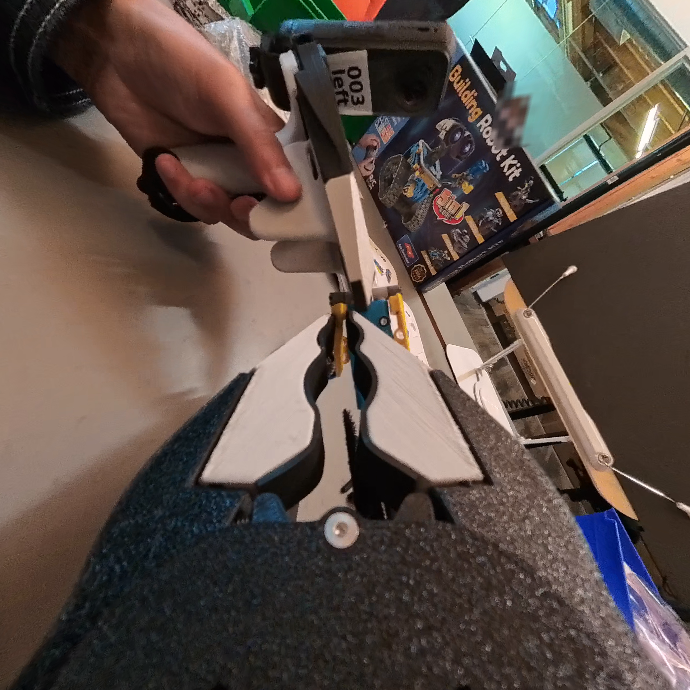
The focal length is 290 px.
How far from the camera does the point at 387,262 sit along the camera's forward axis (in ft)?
1.394

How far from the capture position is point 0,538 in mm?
109

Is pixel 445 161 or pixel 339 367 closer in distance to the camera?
pixel 339 367

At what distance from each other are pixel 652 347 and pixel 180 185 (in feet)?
1.660

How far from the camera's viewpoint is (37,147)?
175 mm

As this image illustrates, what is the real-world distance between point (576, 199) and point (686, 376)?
4.114ft

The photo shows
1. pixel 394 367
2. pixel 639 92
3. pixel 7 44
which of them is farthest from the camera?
pixel 639 92

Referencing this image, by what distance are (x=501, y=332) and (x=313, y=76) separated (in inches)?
162.05

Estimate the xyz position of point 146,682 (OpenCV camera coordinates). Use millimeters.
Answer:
(-25, 43, 37)

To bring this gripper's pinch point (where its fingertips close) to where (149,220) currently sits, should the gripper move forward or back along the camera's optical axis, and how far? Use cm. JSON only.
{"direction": "forward", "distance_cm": 5.5}

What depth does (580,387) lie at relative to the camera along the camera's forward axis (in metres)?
0.362

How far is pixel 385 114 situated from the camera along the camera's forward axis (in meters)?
0.208

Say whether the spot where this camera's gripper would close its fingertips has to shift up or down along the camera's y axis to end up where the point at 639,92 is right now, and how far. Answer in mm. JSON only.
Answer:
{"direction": "up", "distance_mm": 2383}

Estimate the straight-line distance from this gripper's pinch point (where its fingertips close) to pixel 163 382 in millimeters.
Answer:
113

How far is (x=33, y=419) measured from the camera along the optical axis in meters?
0.127

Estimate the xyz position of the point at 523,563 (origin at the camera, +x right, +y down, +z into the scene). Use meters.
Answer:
(0.029, 0.036, 0.048)

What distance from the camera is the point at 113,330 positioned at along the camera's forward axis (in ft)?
0.535

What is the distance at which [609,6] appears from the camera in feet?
10.068

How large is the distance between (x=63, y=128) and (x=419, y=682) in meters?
0.310

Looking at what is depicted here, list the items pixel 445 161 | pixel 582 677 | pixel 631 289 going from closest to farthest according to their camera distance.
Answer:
pixel 582 677, pixel 631 289, pixel 445 161

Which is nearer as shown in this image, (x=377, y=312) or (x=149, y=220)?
(x=377, y=312)

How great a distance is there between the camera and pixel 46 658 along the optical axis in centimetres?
4.1

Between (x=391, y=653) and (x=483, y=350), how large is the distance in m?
3.332

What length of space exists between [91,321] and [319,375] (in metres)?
0.142

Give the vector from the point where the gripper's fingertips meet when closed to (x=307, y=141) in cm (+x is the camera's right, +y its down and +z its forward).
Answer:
(-2.0, -9.6, 0.6)

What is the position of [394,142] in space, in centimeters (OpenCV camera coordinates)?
(8.7, -35.6, 50.8)
